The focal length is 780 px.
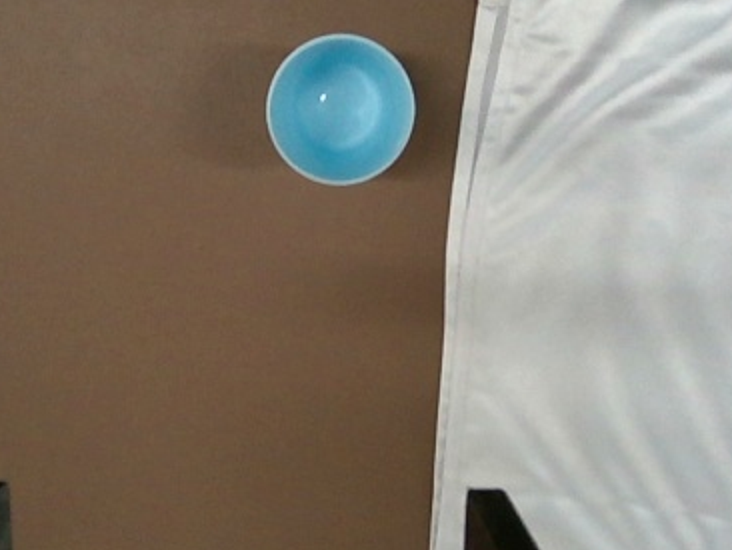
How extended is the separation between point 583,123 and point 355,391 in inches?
8.76

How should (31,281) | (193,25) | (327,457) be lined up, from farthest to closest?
(327,457)
(31,281)
(193,25)

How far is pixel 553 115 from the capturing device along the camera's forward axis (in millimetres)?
481

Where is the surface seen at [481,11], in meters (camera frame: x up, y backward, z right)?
(0.159, -0.467, 0.069)

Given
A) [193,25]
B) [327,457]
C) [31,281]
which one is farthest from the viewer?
[327,457]

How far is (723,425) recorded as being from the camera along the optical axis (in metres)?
0.534

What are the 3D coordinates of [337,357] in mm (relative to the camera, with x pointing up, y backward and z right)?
(-53, -514, -20)

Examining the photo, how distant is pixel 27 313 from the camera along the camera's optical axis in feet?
1.631

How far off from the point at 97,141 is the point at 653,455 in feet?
1.365

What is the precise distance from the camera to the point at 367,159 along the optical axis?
17.61 inches

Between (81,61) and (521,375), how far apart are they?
1.134ft

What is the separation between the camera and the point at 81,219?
0.485 meters

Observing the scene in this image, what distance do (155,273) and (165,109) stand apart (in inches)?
4.18

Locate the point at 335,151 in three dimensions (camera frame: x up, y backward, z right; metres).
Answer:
(0.076, -0.473, -0.020)

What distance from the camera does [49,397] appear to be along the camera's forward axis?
511 mm

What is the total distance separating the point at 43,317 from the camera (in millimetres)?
498

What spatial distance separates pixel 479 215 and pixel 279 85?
15.6cm

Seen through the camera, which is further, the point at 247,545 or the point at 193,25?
the point at 247,545

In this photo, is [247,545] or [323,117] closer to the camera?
[323,117]

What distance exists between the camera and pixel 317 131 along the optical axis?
0.473m

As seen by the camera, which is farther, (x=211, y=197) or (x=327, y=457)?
(x=327, y=457)

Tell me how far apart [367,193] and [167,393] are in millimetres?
189

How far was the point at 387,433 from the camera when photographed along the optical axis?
527 mm
